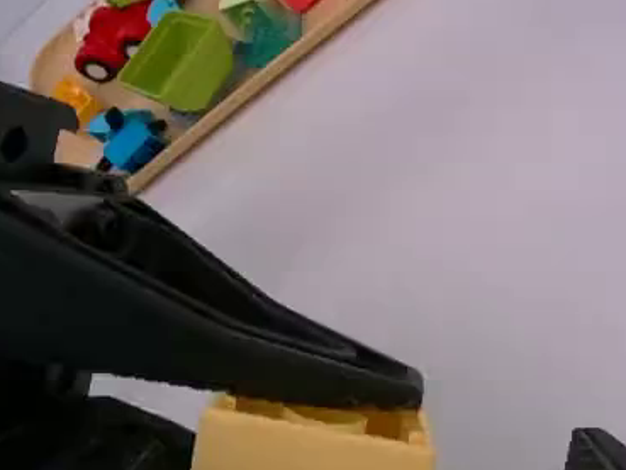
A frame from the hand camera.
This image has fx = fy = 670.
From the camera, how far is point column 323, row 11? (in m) The depth is 0.45 m.
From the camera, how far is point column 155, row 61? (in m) The depth is 0.47 m.
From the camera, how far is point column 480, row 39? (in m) The depth is 0.36 m.
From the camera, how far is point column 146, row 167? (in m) The depth is 0.46 m.
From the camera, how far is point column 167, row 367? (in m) The depth is 0.10 m.
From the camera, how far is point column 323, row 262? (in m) The depth is 0.35 m.
